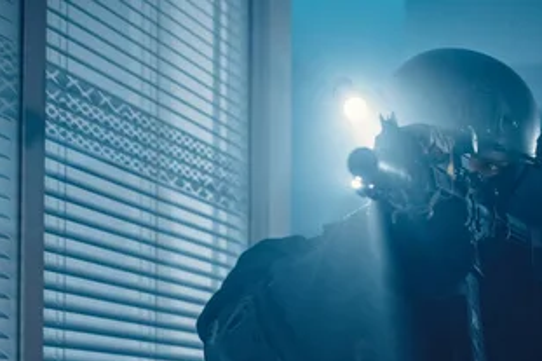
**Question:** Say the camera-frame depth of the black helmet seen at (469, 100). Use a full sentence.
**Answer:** From the lens, the black helmet seen at (469, 100) is about 2.18 m away.

